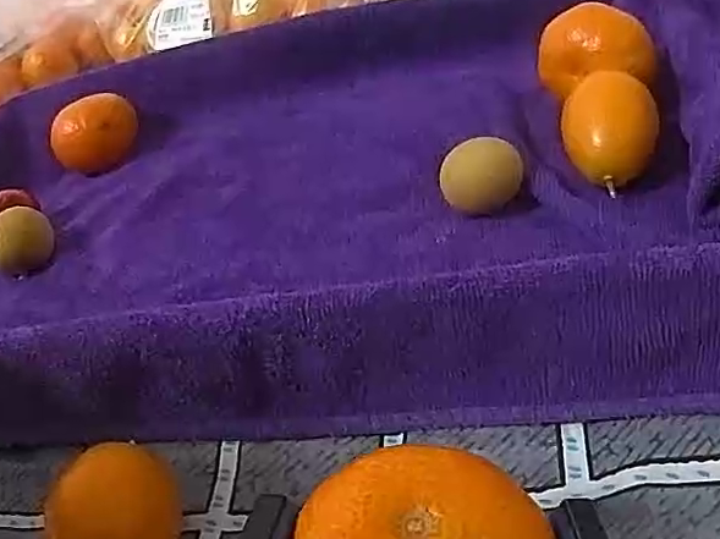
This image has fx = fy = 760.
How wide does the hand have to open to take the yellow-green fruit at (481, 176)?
Around 25 mm across.
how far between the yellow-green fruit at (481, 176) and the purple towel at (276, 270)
Just about 69 mm.
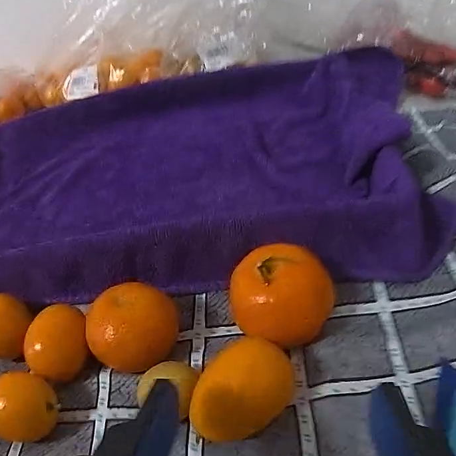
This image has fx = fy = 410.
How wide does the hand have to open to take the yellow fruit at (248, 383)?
Around 41 mm across.
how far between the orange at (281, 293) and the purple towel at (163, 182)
Just about 147 mm.
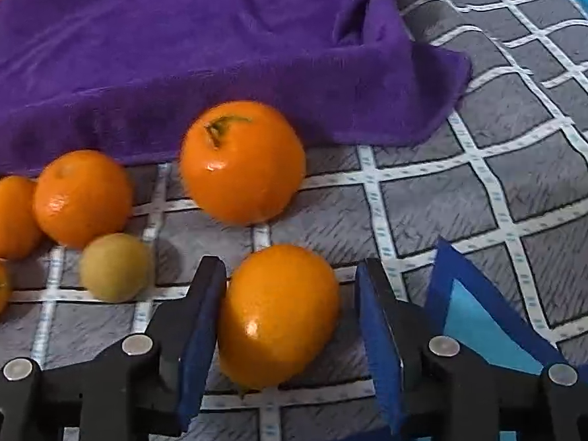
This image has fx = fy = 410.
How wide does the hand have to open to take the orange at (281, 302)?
Around 29 mm across.
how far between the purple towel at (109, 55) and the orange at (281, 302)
Just about 203 mm.
